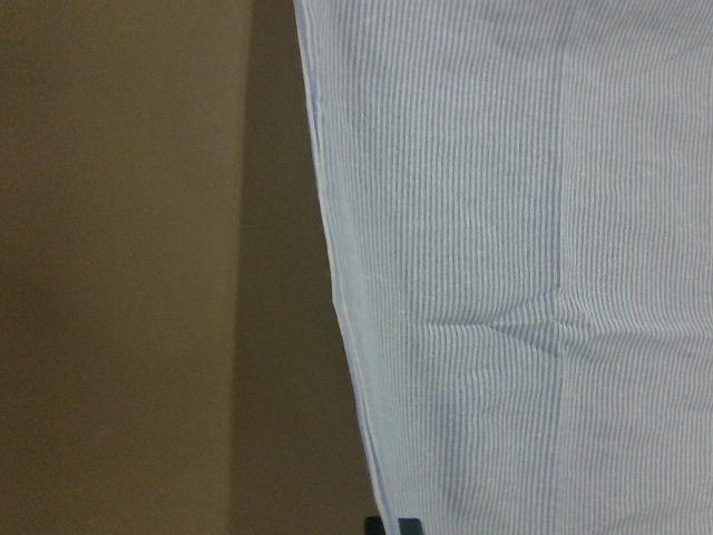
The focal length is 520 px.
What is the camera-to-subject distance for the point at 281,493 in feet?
0.649

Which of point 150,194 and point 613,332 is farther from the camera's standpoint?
point 613,332

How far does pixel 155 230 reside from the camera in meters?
0.192

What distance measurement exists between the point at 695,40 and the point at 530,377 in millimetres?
171

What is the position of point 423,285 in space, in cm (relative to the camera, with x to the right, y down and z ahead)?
(2.7, 0.6, 21.1)

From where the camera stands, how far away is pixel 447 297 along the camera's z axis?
212 mm

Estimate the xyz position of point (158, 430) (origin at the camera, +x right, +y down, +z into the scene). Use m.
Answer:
(-0.073, 0.059, 0.190)

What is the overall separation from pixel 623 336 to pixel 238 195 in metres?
0.171

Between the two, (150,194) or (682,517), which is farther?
(682,517)

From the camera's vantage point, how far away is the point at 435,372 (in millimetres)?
210

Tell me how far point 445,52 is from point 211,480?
0.191 meters

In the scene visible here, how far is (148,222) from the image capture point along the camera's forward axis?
192 millimetres

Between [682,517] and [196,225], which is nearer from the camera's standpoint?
[196,225]

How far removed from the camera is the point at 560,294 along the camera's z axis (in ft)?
0.723

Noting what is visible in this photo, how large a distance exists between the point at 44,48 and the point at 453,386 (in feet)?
0.656

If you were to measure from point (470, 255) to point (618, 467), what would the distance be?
0.378 ft

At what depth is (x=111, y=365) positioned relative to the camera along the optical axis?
0.188 m

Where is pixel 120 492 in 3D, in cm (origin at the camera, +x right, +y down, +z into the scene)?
(-8.5, 8.0, 18.7)

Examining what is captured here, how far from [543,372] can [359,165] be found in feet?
0.378

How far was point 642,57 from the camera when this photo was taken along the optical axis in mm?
233

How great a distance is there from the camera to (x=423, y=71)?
21.0cm
